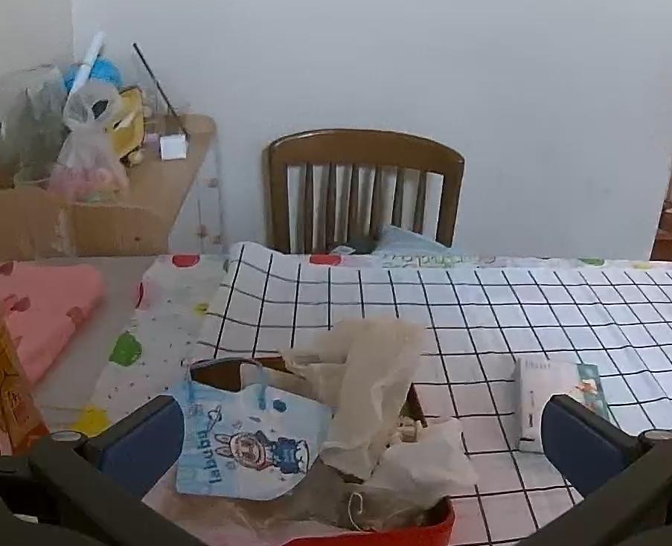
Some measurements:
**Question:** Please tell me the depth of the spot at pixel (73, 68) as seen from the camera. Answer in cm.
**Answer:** Around 110.4 cm

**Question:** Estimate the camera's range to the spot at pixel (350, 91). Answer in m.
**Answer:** Around 1.281 m

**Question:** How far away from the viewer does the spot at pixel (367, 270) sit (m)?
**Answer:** Around 0.720 m

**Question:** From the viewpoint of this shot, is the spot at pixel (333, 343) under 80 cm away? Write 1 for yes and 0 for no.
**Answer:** 1

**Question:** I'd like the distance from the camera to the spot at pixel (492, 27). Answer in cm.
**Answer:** Around 122.1 cm

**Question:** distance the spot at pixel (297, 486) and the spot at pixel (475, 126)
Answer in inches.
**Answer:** Around 46.4 in

